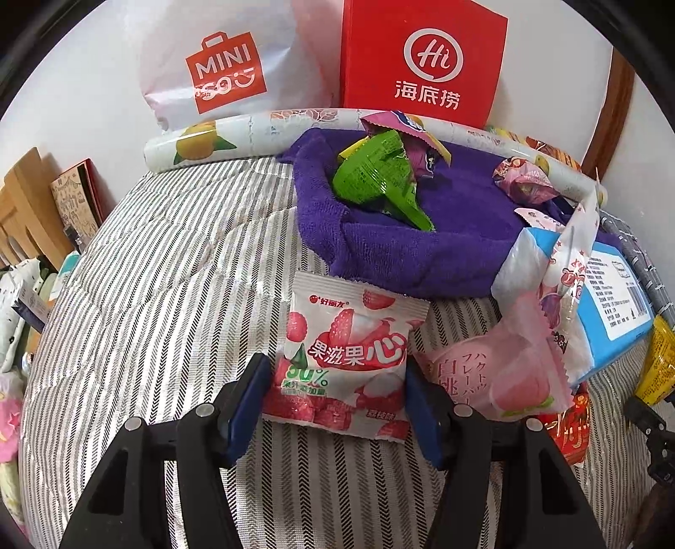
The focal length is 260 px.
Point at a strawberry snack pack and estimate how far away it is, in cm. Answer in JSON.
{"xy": [341, 368], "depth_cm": 10.3}
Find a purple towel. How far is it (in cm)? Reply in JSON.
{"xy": [458, 260], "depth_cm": 12.9}
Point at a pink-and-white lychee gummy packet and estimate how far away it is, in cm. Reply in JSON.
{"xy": [509, 374], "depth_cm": 8.0}
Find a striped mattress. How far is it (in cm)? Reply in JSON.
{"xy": [181, 286], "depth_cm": 15.1}
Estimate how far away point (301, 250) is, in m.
0.175
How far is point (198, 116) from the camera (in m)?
0.232
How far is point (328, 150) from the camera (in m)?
0.199
